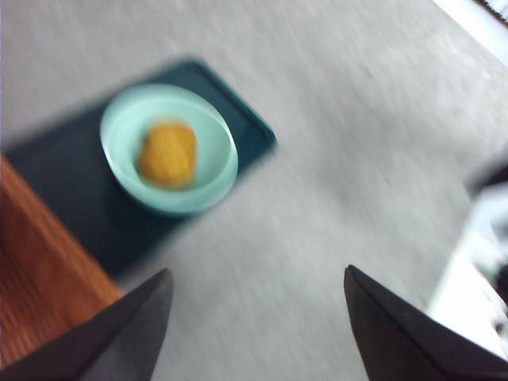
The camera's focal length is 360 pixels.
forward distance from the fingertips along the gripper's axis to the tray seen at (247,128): 34.9 centimeters
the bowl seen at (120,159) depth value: 34.7 centimeters
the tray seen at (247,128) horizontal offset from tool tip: left 1.7 centimeters
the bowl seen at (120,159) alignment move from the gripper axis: left 13.5 centimeters / down 2.2 centimeters
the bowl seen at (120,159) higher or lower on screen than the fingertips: higher
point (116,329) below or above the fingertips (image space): below
